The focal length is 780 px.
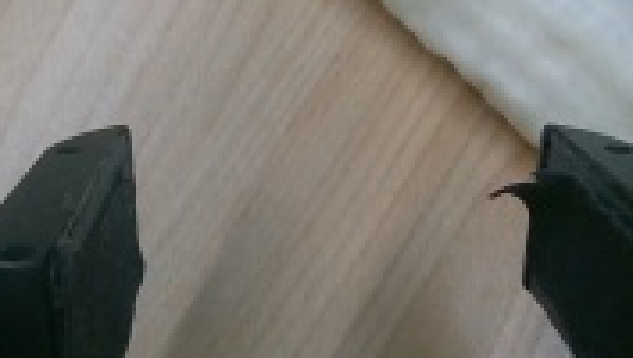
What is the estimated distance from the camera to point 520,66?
0.133 metres

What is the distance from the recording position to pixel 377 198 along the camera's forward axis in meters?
0.130

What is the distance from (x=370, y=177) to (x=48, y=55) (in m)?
0.060

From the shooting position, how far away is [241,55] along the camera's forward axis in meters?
0.138

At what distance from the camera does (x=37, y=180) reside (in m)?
0.085

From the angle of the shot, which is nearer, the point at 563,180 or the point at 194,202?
the point at 563,180

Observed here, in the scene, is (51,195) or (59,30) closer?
(51,195)

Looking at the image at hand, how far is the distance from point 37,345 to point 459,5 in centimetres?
9.5

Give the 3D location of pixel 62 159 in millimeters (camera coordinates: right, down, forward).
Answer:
(-30, -2, 90)

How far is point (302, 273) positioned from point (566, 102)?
49 mm

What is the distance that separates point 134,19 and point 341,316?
0.065 metres

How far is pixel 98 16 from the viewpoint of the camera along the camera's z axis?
0.456 feet

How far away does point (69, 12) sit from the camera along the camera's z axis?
0.139 metres

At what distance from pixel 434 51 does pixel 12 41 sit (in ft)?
0.247

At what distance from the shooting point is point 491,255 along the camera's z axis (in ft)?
0.420

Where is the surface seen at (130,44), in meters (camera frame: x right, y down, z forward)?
(-0.033, -0.024, 0.137)

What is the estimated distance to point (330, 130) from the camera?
134 millimetres

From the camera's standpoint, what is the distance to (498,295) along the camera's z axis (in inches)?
4.95

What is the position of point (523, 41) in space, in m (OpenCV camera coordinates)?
(0.034, -0.023, 0.132)

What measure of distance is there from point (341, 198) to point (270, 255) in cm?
1.5

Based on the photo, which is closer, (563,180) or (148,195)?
(563,180)
